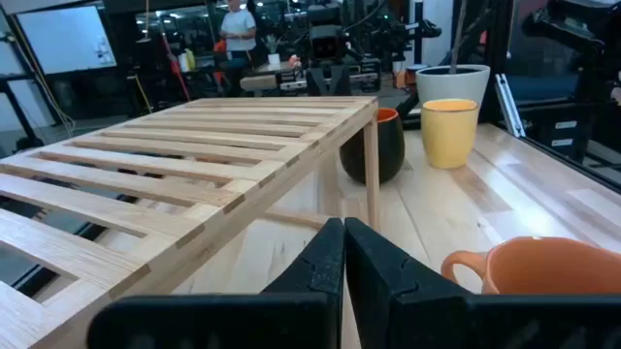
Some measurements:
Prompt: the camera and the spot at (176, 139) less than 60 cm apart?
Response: Yes

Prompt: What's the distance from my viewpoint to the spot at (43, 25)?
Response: 427.2 cm

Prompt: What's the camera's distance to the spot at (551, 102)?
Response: 75.9 cm

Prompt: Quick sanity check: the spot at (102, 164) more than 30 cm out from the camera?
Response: No

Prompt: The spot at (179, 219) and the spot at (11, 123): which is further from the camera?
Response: The spot at (11, 123)

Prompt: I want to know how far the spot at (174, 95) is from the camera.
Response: 391.2 cm

